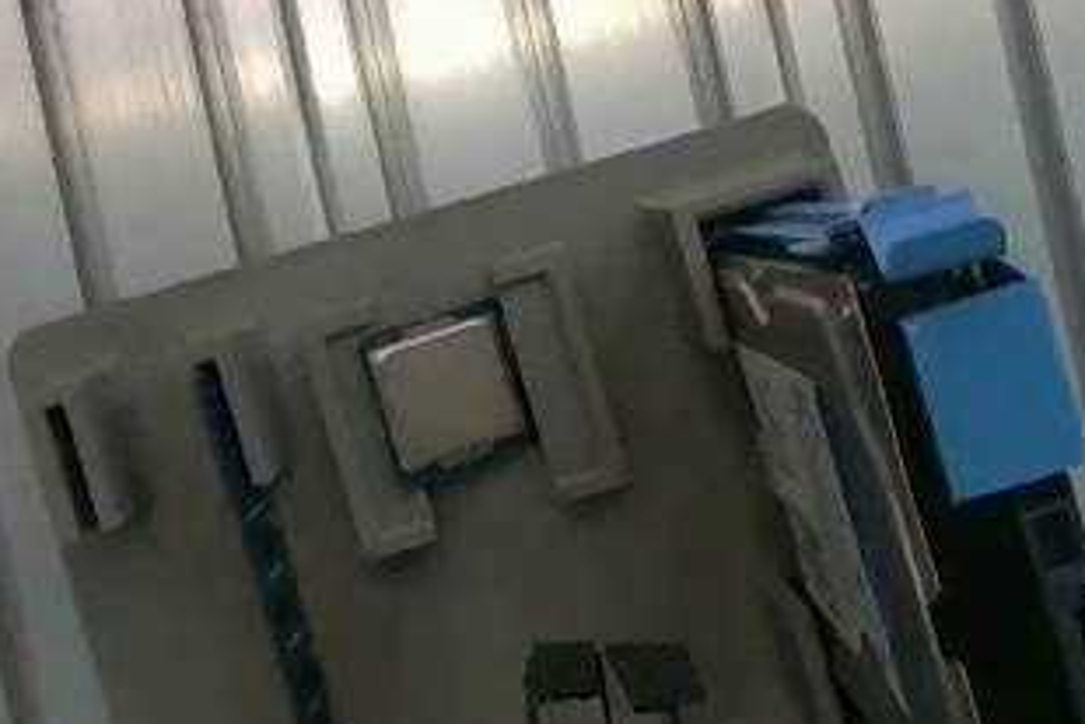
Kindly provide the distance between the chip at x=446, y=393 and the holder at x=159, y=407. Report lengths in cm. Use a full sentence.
A straight line from the chip at x=446, y=393 to the holder at x=159, y=407 would be 7.0 centimetres long.
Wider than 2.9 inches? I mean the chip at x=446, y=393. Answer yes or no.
no
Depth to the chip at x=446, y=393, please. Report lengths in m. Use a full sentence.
Measured from the camera, the chip at x=446, y=393 is 0.328 metres away.
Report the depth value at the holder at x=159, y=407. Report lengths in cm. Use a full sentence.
Seen from the camera, the holder at x=159, y=407 lies at a depth of 33.5 centimetres.
